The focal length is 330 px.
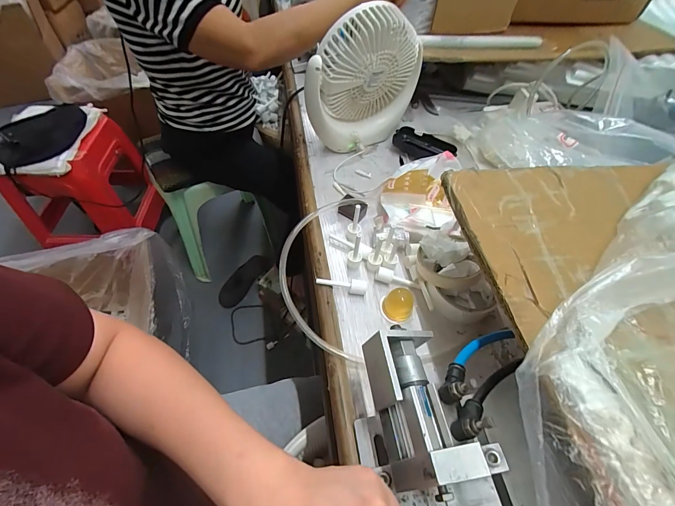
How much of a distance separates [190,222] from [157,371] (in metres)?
0.855

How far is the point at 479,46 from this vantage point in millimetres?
596

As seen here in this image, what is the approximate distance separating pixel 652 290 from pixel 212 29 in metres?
0.640

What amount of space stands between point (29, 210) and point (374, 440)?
4.174 feet

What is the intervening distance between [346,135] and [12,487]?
0.551 meters

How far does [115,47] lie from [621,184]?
5.963 feet

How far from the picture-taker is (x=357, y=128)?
23.37 inches

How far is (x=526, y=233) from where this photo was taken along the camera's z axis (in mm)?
319

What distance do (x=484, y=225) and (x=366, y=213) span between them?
0.218 metres

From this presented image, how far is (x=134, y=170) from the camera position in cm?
129.7

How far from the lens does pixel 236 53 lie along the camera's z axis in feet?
1.800

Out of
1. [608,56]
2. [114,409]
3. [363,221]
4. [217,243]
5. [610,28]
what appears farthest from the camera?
[217,243]

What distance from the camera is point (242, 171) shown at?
1.010m

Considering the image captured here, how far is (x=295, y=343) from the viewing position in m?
1.106

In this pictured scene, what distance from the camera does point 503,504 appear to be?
0.895ft

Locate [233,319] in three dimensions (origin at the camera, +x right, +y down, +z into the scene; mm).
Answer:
(-365, 232, 1161)

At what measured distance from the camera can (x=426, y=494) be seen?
0.289 meters

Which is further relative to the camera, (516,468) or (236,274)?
(236,274)

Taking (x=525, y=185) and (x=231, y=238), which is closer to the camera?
(x=525, y=185)

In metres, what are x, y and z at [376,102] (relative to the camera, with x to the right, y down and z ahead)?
(0.069, -0.266, 0.589)

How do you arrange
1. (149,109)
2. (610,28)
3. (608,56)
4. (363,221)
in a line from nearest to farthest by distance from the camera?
(363,221) < (608,56) < (610,28) < (149,109)

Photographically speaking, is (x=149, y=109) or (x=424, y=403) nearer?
(x=424, y=403)

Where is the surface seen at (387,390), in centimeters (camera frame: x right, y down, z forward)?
(4.2, 11.8, 29.0)
